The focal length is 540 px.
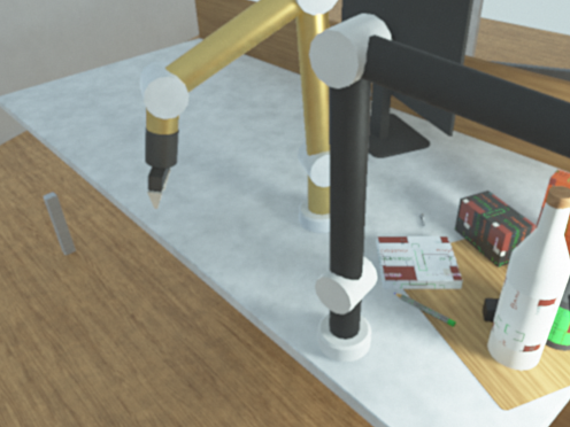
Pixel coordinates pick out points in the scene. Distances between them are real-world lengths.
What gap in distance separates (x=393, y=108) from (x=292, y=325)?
3.010 feet

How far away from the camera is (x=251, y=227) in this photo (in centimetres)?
115.2

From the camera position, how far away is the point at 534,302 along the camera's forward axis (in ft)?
2.455

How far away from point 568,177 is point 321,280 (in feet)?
1.719

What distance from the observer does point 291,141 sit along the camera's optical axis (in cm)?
146.3

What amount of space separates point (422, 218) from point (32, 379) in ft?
5.334

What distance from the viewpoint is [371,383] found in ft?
2.690

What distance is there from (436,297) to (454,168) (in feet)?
1.531

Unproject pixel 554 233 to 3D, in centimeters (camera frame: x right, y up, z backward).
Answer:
(35.1, -2.6, -70.4)

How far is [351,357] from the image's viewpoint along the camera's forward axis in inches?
33.29

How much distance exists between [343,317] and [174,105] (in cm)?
43.8

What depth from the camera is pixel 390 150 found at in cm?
138.0

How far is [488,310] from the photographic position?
0.891 meters

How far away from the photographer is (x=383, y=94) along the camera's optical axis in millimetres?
1363

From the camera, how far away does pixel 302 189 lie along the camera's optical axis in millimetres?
1265

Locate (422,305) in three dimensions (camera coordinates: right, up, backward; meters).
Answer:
(0.237, -0.159, -0.933)

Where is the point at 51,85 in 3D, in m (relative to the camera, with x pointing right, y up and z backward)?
(-0.818, 0.449, -1.872)

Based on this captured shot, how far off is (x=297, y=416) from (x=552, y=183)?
4.018ft
